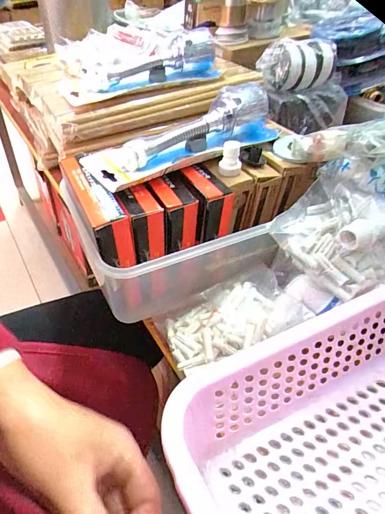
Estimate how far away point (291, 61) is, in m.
0.50
